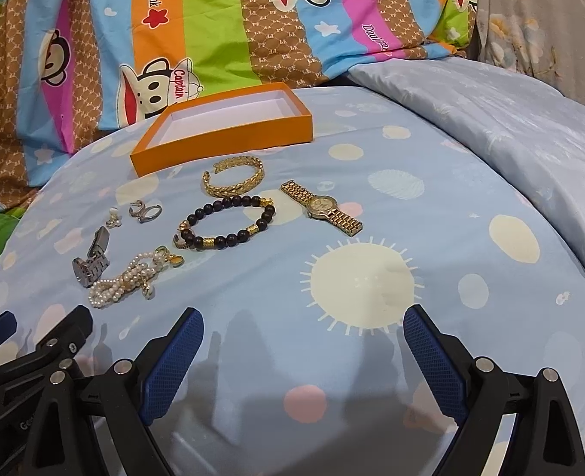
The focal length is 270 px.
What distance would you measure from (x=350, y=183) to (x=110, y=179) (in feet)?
0.979

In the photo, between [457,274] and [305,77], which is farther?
[305,77]

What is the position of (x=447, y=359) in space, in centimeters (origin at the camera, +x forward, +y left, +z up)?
(7.0, -5.0, -4.0)

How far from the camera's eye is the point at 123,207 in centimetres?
23.4

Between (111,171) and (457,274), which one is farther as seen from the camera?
(111,171)

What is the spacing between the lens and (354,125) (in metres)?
0.312

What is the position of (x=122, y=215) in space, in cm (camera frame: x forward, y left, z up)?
(22.5, 16.9, 2.3)

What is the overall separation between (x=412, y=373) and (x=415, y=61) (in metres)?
0.713

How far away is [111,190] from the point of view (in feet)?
0.867

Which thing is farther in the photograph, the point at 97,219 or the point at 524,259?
the point at 97,219

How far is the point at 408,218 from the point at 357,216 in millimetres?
39

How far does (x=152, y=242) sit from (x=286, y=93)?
319mm

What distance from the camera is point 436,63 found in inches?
21.03

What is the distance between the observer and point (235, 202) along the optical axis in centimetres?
20.9

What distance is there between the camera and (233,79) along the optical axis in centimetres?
52.6

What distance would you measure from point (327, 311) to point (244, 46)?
610 millimetres

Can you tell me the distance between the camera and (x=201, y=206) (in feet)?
0.711

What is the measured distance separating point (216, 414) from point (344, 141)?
0.276 meters

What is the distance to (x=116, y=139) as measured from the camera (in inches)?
15.77

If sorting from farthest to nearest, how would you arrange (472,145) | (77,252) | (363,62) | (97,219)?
1. (363,62)
2. (472,145)
3. (97,219)
4. (77,252)

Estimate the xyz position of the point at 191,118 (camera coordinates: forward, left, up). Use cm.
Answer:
(39.5, 17.2, 20.0)

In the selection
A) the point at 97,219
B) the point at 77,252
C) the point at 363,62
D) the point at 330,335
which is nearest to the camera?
the point at 330,335

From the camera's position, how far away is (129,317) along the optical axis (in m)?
0.144
